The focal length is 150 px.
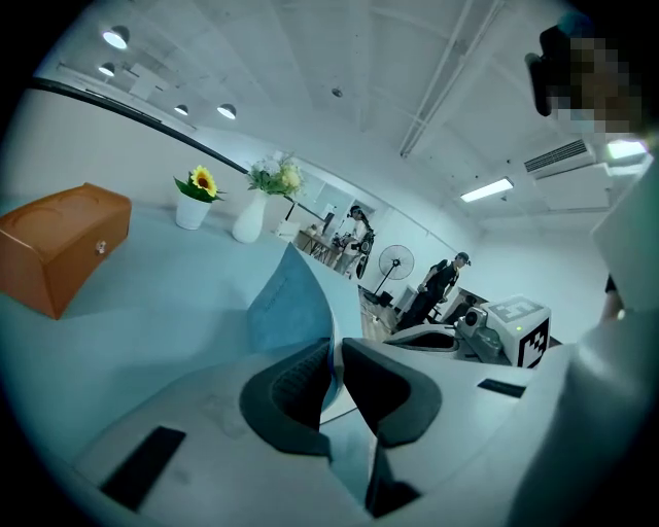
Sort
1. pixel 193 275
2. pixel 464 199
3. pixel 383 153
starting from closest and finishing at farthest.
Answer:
1. pixel 193 275
2. pixel 464 199
3. pixel 383 153

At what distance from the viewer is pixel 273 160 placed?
0.453 m

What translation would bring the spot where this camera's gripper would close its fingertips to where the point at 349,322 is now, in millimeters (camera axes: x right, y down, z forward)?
(40, 120, 317)

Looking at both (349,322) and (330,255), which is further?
(330,255)

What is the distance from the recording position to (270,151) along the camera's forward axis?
341.5 cm

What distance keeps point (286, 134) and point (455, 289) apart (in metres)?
5.757

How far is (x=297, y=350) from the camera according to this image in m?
0.085

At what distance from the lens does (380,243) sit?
3552 mm

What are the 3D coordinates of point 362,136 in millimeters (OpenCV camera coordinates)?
(728, -3075, 3138)

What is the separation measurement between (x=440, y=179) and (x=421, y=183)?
21.88 inches

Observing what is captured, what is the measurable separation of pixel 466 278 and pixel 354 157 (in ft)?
13.068

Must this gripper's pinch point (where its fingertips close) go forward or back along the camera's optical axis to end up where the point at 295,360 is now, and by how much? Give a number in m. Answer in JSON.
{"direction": "back", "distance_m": 0.038}

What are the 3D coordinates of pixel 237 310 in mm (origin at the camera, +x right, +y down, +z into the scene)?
(-166, 84, 240)

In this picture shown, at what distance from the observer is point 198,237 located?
0.361 meters

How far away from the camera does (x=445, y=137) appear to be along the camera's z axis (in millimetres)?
1973

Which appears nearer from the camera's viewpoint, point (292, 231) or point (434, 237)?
point (292, 231)

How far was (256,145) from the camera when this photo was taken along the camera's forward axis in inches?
133.46

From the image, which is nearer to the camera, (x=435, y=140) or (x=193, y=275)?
(x=193, y=275)

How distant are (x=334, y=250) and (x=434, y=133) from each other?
9.143ft

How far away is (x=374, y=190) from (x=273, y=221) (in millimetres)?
2890

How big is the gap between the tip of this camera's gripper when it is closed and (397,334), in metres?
0.094

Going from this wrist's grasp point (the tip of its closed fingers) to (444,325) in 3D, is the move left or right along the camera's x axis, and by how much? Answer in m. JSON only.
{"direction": "right", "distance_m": 0.140}

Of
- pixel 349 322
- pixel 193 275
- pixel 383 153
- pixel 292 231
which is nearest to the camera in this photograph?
pixel 193 275

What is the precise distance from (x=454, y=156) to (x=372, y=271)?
3039 mm

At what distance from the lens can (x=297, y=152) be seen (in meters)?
3.359

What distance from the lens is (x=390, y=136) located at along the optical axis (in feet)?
9.456

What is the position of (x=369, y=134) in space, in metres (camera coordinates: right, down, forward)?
(0.883, -3.143, 3.118)
